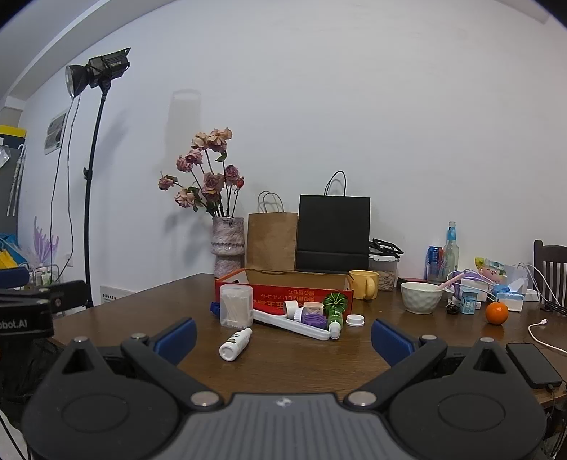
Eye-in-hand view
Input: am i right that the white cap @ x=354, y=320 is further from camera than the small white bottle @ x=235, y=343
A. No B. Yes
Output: B. Yes
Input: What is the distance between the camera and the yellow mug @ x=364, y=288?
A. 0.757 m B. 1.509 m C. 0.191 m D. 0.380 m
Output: A. 0.757 m
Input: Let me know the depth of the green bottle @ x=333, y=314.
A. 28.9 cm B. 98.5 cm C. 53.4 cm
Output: C. 53.4 cm
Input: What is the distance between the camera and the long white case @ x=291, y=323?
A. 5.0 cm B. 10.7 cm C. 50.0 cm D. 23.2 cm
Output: C. 50.0 cm
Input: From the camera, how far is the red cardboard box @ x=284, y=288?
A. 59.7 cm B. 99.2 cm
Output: A. 59.7 cm
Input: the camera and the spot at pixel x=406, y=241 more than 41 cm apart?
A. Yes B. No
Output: A. Yes
